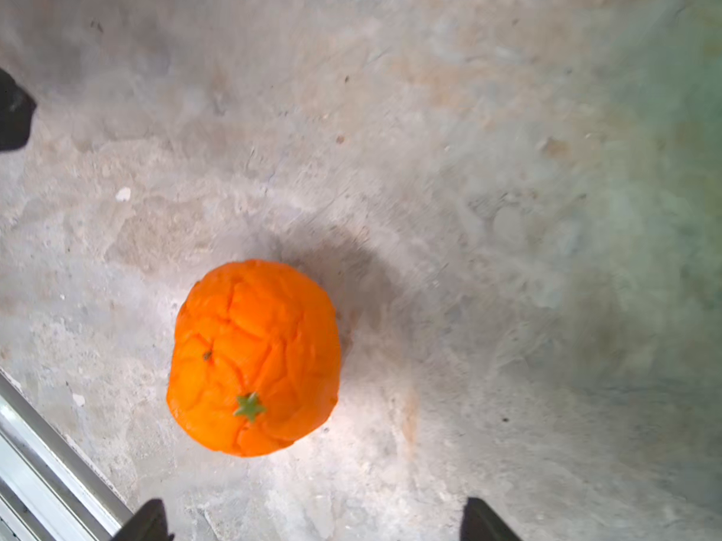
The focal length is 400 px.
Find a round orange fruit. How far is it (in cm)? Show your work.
Position in the image: (257, 355)
Endpoints: (174, 348), (339, 370)
Apparent span = √((339 - 174)² + (370 - 348)²) = 166 px
Real span ≈ 6.2 cm
Depth = focal length × real span / apparent span = 400 × 6.2 / 166 = 14.9 cm
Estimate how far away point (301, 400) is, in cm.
14.2
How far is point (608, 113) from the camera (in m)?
0.162
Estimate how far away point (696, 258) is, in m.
0.156
